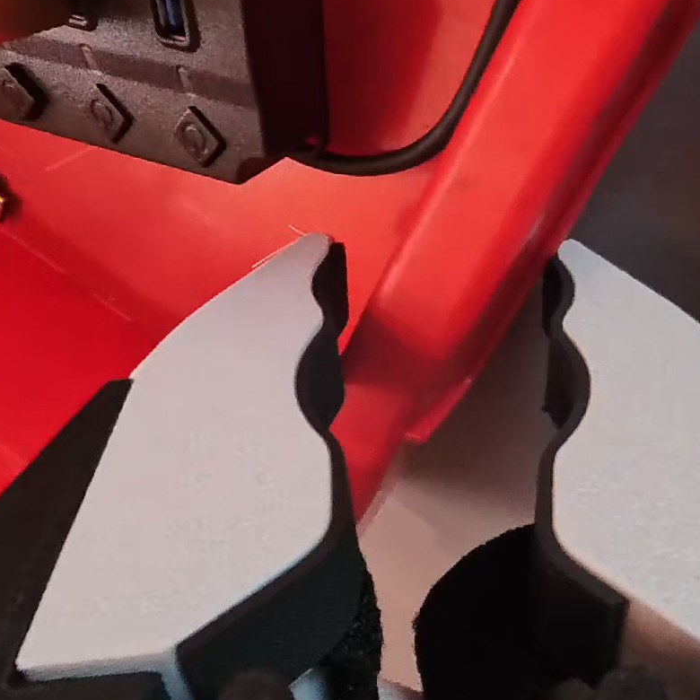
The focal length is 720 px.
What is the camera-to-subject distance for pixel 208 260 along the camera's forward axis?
0.629ft

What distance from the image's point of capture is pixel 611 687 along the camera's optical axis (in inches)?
2.31

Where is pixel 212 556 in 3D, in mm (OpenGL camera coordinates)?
(-13, -20, -75)

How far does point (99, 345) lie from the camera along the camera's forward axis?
20.7cm

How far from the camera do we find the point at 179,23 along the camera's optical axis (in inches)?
4.98

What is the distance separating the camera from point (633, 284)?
105mm

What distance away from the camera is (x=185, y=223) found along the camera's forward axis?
0.191 metres

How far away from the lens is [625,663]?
0.221 feet

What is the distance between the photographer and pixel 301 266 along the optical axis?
4.61 inches

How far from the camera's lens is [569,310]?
0.102 metres
